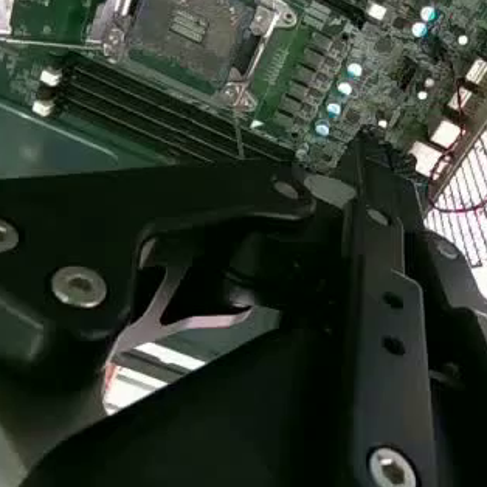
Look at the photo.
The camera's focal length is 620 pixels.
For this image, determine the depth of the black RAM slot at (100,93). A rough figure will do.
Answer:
roughly 36 centimeters
